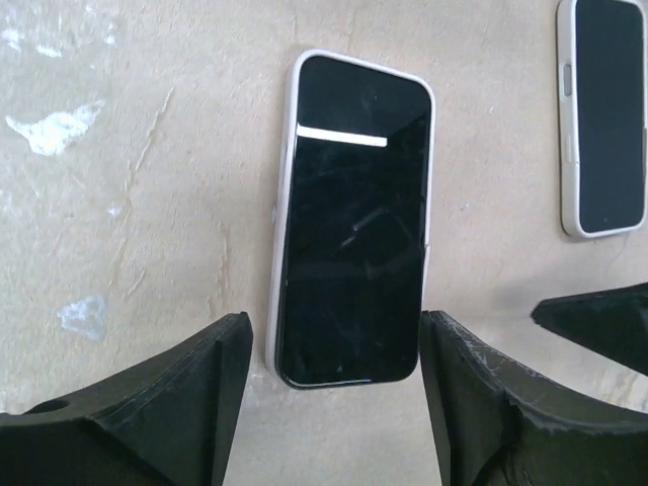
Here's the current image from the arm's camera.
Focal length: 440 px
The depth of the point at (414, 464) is 24 cm.
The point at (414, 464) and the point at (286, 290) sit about 13 cm from each other.
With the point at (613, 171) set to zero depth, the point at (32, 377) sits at -10 cm.
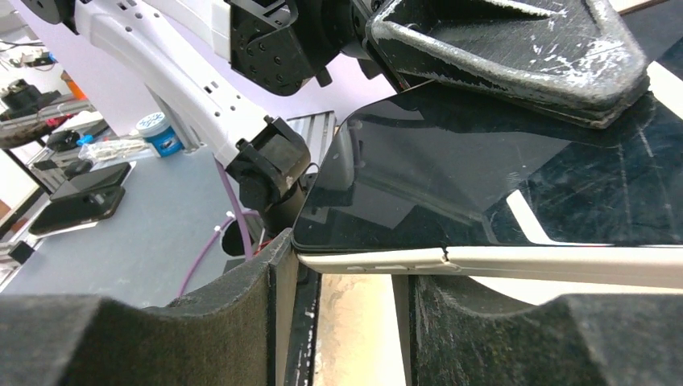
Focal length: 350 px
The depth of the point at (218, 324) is 6 cm.
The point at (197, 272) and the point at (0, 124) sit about 143 cm from each other.
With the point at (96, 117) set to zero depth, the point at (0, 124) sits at 24 cm.
